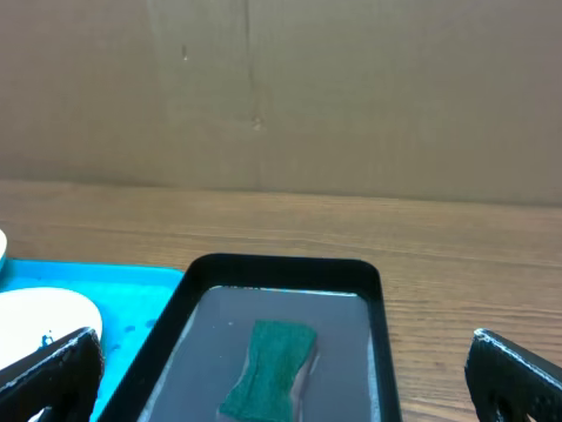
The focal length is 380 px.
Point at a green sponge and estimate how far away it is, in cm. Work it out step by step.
Pixel: (263, 397)
Endpoints: (245, 365), (303, 382)
Apparent size = sqrt((303 - 245)^2 + (382 - 365)^2) = 60 px
True size: about 4.4 cm
Distance from the camera = focal length * true size / apparent size = 380 * 4.4 / 60 = 27.9 cm
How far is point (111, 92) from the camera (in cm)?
62.4
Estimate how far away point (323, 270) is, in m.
0.388
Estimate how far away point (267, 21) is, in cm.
52.6
